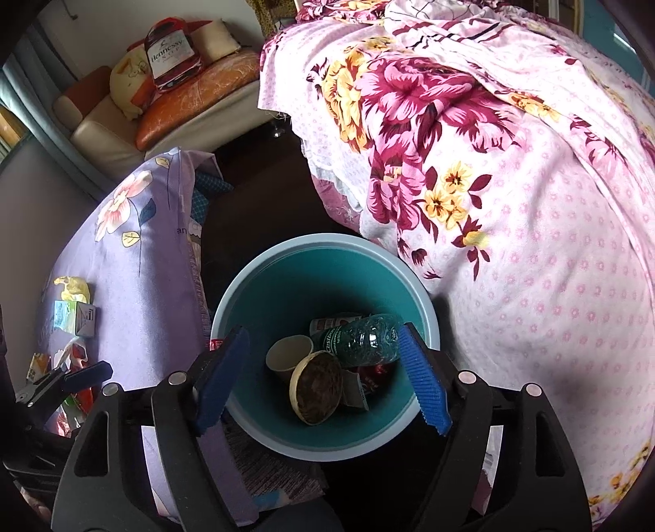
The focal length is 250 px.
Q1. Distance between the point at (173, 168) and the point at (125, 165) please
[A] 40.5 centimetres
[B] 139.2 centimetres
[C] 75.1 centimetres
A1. C

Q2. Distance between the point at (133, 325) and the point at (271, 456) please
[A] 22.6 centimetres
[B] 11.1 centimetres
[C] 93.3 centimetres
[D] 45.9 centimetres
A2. A

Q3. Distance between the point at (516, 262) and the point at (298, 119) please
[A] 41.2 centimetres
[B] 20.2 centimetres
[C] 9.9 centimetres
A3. A

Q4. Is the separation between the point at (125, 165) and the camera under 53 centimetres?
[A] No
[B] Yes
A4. A

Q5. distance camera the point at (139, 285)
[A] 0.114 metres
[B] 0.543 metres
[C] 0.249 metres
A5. C

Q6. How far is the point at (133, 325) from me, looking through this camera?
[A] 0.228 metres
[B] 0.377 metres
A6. A

